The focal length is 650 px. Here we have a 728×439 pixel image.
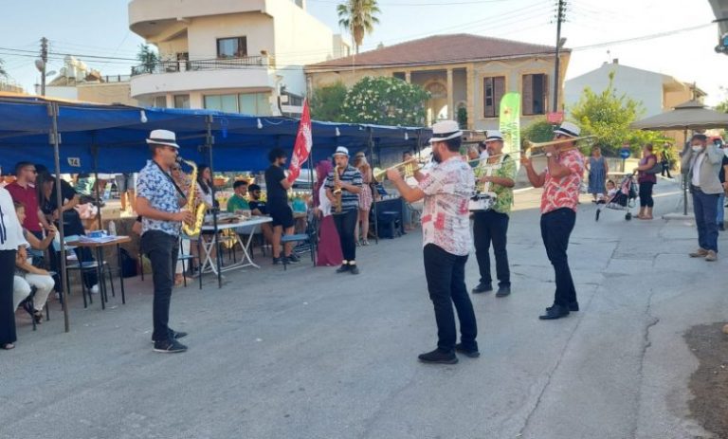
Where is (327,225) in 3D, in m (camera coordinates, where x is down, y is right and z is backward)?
(0.09, -0.58, -10.29)

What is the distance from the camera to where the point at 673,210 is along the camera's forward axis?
16.6 metres

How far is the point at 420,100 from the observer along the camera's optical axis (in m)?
32.1

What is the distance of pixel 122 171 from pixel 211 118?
9.96 feet

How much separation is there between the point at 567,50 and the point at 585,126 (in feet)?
18.8

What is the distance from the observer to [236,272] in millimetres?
9727

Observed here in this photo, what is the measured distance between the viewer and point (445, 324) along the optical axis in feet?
16.0

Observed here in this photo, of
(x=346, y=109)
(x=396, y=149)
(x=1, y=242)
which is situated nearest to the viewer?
(x=1, y=242)

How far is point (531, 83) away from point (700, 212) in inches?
1150

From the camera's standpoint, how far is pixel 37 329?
662 cm

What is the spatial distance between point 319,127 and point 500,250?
4653 millimetres

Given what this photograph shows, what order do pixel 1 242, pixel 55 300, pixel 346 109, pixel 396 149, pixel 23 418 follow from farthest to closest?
pixel 346 109 > pixel 396 149 > pixel 55 300 > pixel 1 242 > pixel 23 418

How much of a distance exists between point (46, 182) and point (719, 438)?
7532mm

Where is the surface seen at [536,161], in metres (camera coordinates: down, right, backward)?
(-2.52, 7.53, -28.09)

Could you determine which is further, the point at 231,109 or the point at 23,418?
the point at 231,109

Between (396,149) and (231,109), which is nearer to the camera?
(396,149)

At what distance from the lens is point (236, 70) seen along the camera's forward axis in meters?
34.3

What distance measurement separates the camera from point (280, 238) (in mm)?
10148

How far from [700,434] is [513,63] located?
35290mm

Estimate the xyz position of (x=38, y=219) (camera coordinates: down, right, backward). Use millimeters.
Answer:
(0, -3748, -7430)

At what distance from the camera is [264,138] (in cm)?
1238

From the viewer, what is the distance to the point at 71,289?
8.96 metres

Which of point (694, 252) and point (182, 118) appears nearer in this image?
point (182, 118)
